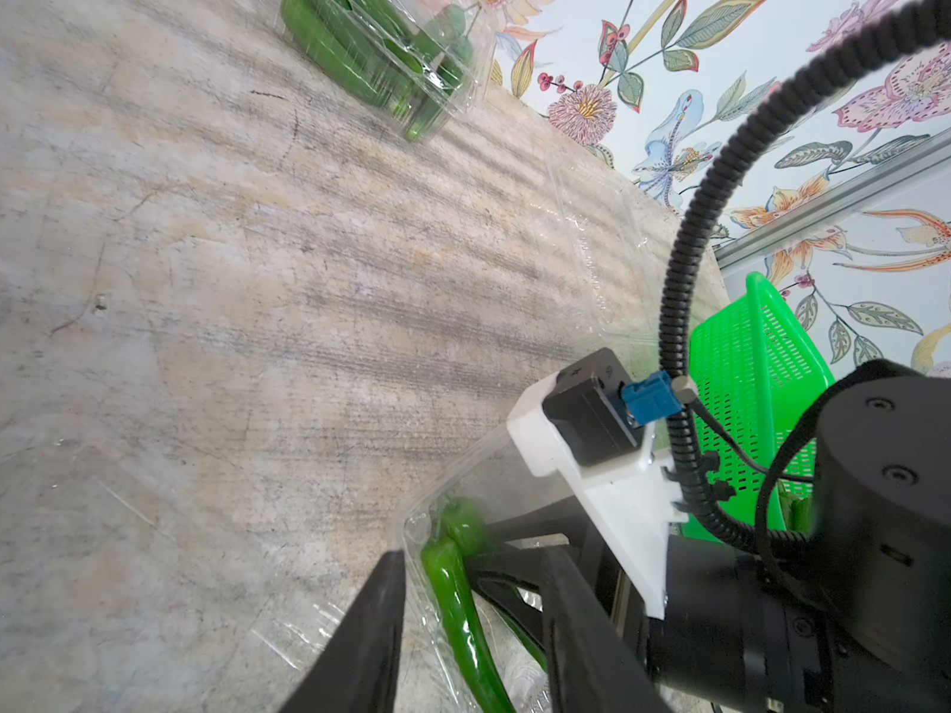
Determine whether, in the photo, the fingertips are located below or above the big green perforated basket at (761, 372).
below
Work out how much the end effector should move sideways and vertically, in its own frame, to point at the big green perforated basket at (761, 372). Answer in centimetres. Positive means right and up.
[26.9, -10.2]
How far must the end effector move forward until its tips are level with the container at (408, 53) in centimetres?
27.2
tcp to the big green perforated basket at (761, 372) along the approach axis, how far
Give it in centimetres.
26.4
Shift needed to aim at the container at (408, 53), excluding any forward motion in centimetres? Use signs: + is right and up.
[-4.7, 13.4]
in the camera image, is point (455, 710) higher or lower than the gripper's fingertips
lower
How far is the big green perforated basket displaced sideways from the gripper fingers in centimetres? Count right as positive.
26.9
